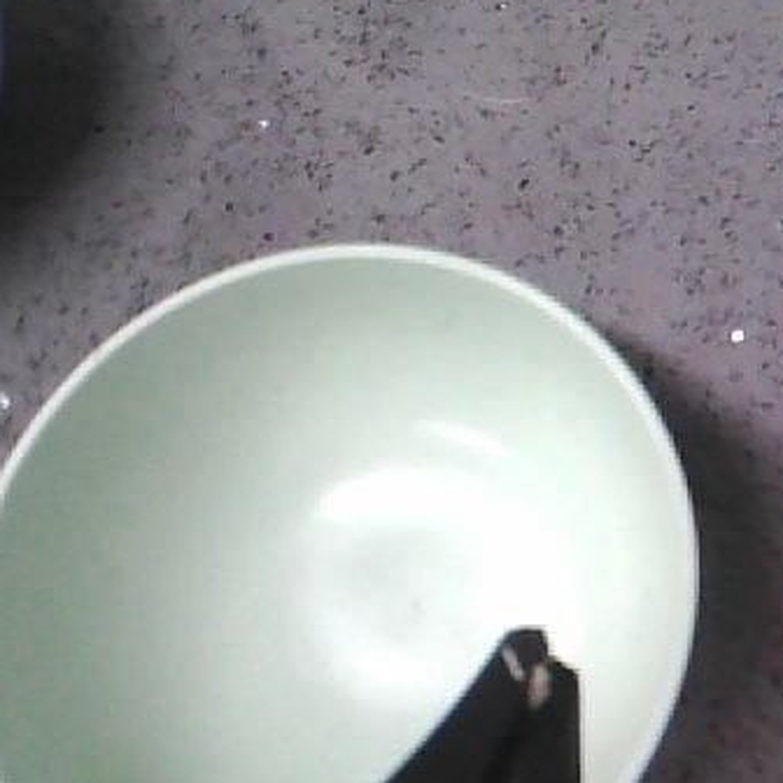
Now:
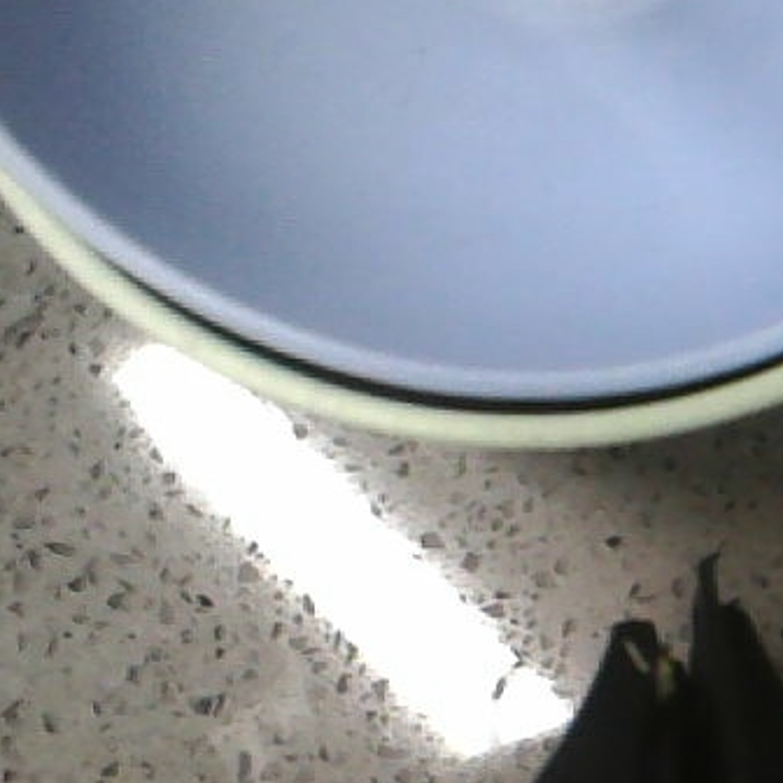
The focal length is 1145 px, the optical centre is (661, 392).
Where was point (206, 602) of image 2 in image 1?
out of view
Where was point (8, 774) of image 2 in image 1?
out of view
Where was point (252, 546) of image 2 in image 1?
out of view
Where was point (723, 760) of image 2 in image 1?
on the gripper
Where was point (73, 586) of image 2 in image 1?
out of view
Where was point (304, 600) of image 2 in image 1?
out of view
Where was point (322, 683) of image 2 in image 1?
out of view
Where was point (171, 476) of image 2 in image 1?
out of view
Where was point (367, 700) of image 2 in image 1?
out of view
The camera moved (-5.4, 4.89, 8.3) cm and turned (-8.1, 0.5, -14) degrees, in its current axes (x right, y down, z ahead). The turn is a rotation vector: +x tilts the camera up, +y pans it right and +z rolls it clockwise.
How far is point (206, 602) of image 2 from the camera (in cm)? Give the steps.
In image 1: out of view, so can't triangulate
Depth ≈ 16.3 cm
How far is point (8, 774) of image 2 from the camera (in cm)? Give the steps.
In image 1: out of view, so can't triangulate
Depth ≈ 15.9 cm
